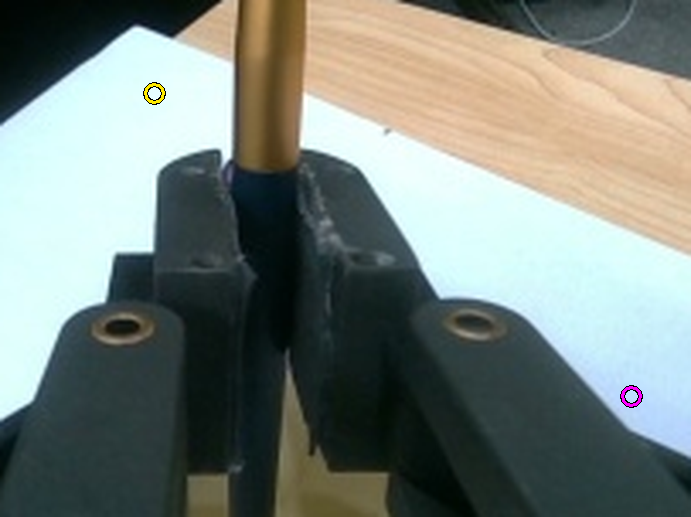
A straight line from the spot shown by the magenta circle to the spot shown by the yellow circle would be 0.270 m long.
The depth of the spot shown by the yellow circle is 0.387 m.
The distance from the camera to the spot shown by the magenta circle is 0.241 m.
